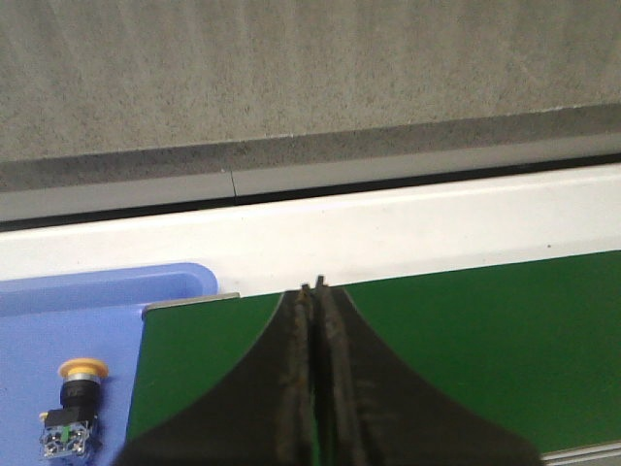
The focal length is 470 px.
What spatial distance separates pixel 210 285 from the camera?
45.1 centimetres

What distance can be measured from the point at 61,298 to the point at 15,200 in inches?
6.03

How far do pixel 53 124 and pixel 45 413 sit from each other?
313 mm

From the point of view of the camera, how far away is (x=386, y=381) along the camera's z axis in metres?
0.075

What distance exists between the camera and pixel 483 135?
0.552 meters

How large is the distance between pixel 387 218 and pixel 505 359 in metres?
0.232

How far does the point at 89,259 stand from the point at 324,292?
1.546 feet

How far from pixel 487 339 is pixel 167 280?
29.3 cm

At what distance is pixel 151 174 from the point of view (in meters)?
0.530

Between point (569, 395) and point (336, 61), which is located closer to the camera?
point (569, 395)

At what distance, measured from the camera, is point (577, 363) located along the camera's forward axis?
0.340 meters

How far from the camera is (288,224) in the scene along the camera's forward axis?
21.54 inches

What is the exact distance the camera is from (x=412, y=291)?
38.9 centimetres

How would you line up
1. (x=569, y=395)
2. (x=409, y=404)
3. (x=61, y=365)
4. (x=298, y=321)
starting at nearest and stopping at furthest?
1. (x=409, y=404)
2. (x=298, y=321)
3. (x=569, y=395)
4. (x=61, y=365)

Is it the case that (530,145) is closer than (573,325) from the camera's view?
No

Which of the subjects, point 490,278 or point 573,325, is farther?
point 490,278

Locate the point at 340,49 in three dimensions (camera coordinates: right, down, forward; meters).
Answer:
(0.031, -0.174, 0.515)

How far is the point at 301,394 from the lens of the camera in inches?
2.86

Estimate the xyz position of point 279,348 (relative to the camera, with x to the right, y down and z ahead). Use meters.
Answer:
(-0.006, 0.026, 0.089)

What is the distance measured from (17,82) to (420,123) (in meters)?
0.426

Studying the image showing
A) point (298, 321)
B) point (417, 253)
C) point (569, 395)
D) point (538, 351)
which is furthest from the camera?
point (417, 253)

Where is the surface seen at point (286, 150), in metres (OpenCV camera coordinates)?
(-0.028, -0.068, 0.530)

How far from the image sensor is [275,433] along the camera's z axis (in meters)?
0.060
